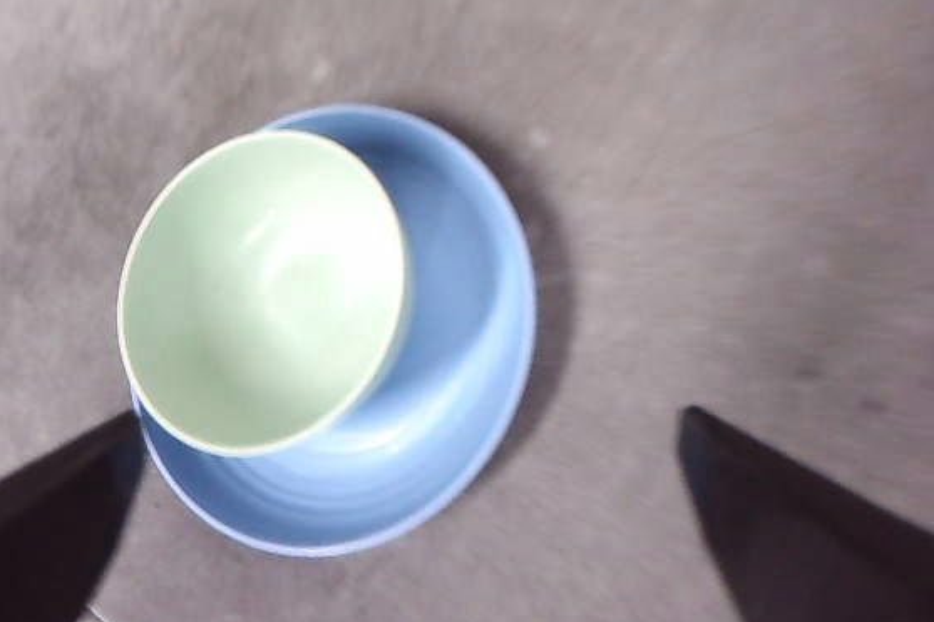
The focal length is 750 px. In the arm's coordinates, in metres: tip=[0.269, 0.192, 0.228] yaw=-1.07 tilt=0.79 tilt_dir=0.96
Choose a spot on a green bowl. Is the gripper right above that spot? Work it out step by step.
Green bowl: at (266, 278)
Where the gripper would land: (616, 474)
Offset right in the picture ≈ -0.152 m
Offset up in the picture ≈ 0.089 m
Picture right, in the arm's axes = (cos(yaw), sin(yaw)) = (cos(-1.07), sin(-1.07)) = (0.480, -0.877)
Picture up, in the arm's axes = (-sin(yaw), cos(yaw)) = (0.877, 0.480)
Move = offset right · picture right + offset up · picture up = -0.152 · (0.480, -0.877) + 0.089 · (0.877, 0.480) = (0.005, 0.176) m
New position = tip + move = (0.269, 0.192) + (0.005, 0.176) = (0.274, 0.368) m
Length of the move = √(0.005² + 0.176²) = 0.176 m
Lined up (within 0.02 m)? 0.176 ≥ 0.02, so no
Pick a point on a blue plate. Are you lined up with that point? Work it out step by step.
Blue plate: at (355, 487)
Where the gripper would land: (616, 474)
Offset right in the picture ≈ -0.108 m
Offset up in the picture ≈ -0.006 m
Picture right, in the arm's axes = (cos(yaw), sin(yaw)) = (cos(-1.07), sin(-1.07)) = (0.480, -0.877)
Picture up, in the arm's axes = (-sin(yaw), cos(yaw)) = (0.877, 0.480)
Move = offset right · picture right + offset up · picture up = -0.108 · (0.480, -0.877) + (-0.006) · (0.877, 0.480) = (-0.057, 0.092) m
New position = tip + move = (0.269, 0.192) + (-0.057, 0.092) = (0.212, 0.284) m
Length of the move = √((-0.057)² + 0.092²) = 0.108 m
Lined up (within 0.02 m)? 0.108 ≥ 0.02, so no
